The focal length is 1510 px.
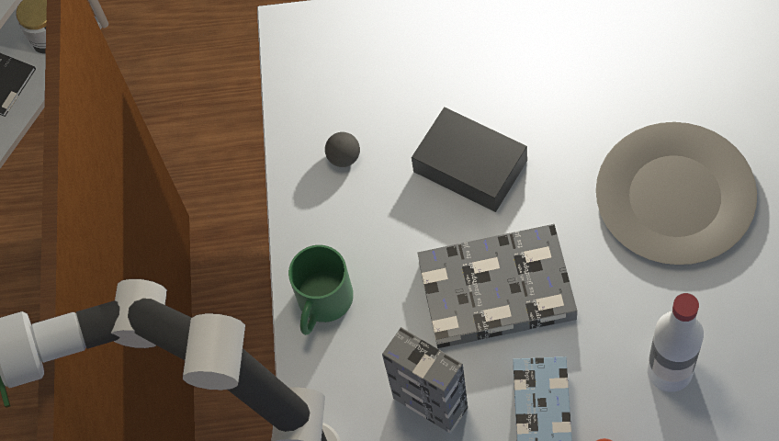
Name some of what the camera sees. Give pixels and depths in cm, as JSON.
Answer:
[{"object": "plate", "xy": [676, 193], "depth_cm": 209.7}, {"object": "book", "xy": [497, 286], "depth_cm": 202.9}]

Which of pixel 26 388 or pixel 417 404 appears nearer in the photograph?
pixel 417 404

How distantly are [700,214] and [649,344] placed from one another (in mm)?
205

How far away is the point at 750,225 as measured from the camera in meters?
2.071

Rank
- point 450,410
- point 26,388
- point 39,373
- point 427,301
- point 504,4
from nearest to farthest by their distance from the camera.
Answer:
point 39,373 → point 450,410 → point 427,301 → point 504,4 → point 26,388

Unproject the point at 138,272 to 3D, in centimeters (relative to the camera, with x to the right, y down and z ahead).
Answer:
(-40.3, 8.3, 241.7)

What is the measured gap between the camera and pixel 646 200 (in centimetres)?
209.6

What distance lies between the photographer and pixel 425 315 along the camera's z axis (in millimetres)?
2055

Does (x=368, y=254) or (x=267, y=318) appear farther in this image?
(x=267, y=318)

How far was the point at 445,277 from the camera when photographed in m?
2.042

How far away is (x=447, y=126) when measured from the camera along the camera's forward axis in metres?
2.124

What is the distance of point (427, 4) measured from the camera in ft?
7.445

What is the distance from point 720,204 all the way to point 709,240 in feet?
0.200

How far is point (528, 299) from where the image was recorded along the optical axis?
6.620 ft

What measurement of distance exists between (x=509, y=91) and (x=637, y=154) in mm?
211

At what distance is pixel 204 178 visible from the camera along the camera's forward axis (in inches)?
117.17

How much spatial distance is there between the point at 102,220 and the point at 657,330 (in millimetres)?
838

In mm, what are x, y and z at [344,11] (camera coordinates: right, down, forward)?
(-67, -316, 2276)
